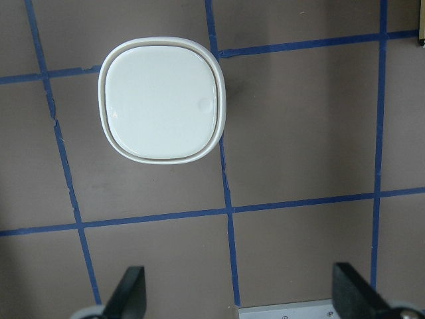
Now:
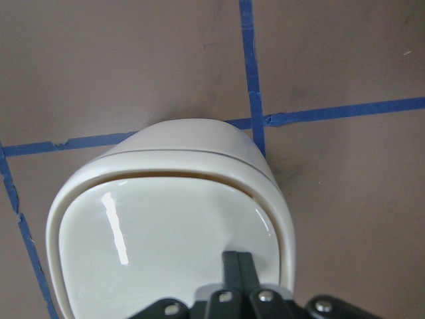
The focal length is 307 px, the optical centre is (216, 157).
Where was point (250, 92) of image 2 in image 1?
[209, 35]
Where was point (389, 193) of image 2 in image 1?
[298, 104]
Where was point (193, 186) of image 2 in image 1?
[173, 50]
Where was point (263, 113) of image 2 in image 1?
[218, 49]
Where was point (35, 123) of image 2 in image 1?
[71, 54]
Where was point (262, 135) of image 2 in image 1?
hidden
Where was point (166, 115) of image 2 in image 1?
hidden
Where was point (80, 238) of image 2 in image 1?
[117, 79]
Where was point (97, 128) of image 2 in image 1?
hidden
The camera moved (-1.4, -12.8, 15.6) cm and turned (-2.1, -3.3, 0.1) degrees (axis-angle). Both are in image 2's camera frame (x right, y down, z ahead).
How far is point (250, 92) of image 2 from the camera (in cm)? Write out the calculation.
Match in image 1: (209, 35)
Lens distortion: small
With the camera's turn undone = (209, 35) rotated by (2.1, 3.3, -0.1) degrees = (226, 22)
Shift in y = 22 − 92 = -70 px
Pixels from centre = 22 − 157 = -135 px
Depth = (focal length × move down − pixels from centre × move ahead) / shift = (307 × (-12.8) − (-135) × 15.6) / (-70) = (-3929.6 − (-2106)) / (-70) = -1823.6 / (-70) = 26.1 cm
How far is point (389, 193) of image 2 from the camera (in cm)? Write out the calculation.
Match in image 1: (298, 104)
Lens distortion: small
With the camera's turn undone = (298, 104) rotated by (2.1, 3.3, -0.1) degrees = (318, 91)
Shift in y = 91 − 193 = -102 px
Pixels from centre = 91 − 157 = -66 px
Depth = (focal length × move down − pixels from centre × move ahead) / shift = (307 × (-12.8) − (-66) × 15.6) / (-102) = (-3929.6 − (-1029.6)) / (-102) = -2900 / (-102) = 28.4 cm
